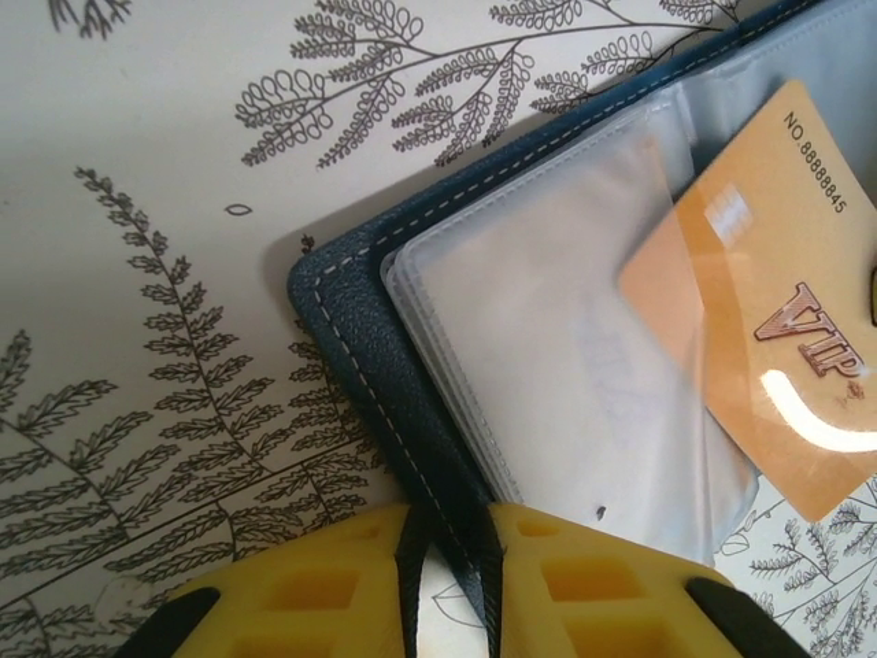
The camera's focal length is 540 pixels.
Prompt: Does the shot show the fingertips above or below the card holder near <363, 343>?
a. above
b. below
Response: b

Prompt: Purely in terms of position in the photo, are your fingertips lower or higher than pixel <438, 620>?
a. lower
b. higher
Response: b

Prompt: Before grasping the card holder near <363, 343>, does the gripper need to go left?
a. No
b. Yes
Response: b

